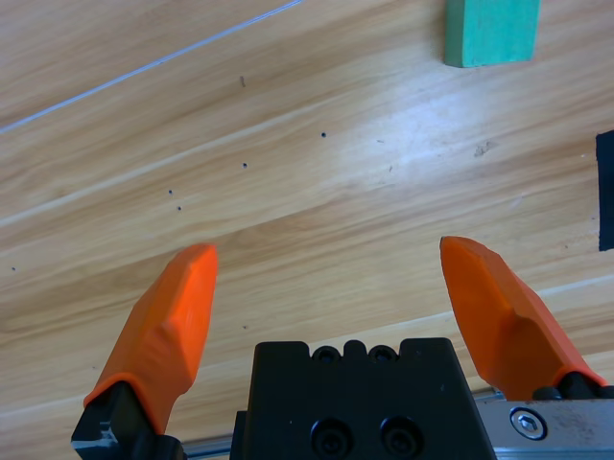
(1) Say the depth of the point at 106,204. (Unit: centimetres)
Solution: approx. 32.6 centimetres
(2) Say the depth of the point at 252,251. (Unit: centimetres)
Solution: approx. 33.8 centimetres
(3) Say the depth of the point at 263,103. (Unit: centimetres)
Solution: approx. 27.9 centimetres
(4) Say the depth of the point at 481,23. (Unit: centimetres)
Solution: approx. 21.1 centimetres
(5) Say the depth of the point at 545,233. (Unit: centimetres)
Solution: approx. 31.0 centimetres
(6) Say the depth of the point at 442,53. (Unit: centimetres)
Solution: approx. 25.6 centimetres
